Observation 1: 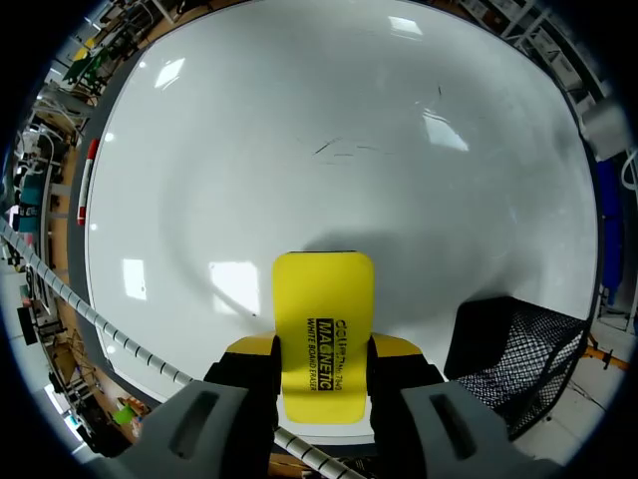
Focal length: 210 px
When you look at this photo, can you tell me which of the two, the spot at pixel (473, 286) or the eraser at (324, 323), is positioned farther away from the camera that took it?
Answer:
The spot at pixel (473, 286), I'd say.
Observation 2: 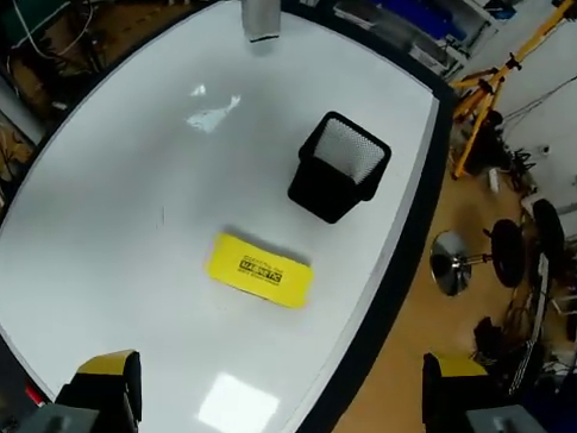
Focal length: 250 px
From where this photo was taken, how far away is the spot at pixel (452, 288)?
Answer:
About 1168 mm from the camera.
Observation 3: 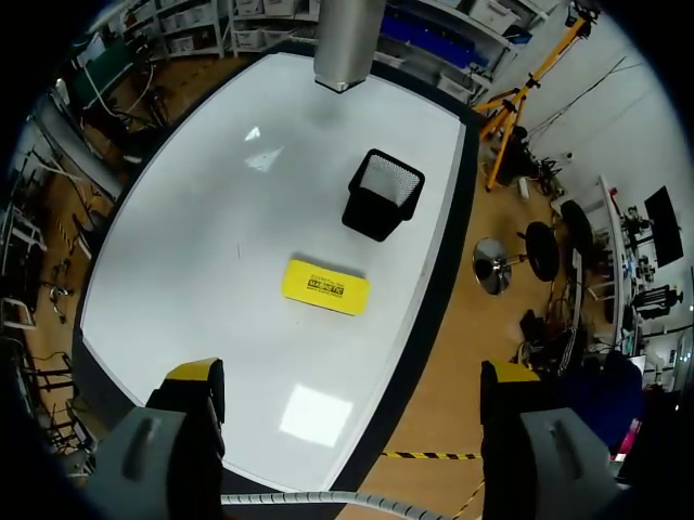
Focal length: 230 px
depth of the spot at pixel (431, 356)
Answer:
Its depth is about 1119 mm.
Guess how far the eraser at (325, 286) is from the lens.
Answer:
About 285 mm from the camera.
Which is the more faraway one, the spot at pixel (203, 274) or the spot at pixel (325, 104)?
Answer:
The spot at pixel (325, 104) is deeper.
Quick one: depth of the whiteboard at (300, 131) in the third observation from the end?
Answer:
Its depth is about 139 mm.
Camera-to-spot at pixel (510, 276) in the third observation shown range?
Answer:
The depth is 1286 mm.
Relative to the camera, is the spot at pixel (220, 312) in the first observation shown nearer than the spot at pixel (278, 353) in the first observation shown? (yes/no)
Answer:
No.
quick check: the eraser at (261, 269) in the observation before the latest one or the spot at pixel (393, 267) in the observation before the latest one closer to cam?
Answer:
I'd say the eraser at (261, 269) in the observation before the latest one.
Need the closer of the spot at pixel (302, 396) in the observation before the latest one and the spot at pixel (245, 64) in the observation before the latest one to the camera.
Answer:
The spot at pixel (302, 396) in the observation before the latest one is nearer the lens.
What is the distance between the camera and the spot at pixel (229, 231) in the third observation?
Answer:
304 mm.
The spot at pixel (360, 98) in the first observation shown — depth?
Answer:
137 mm or so.
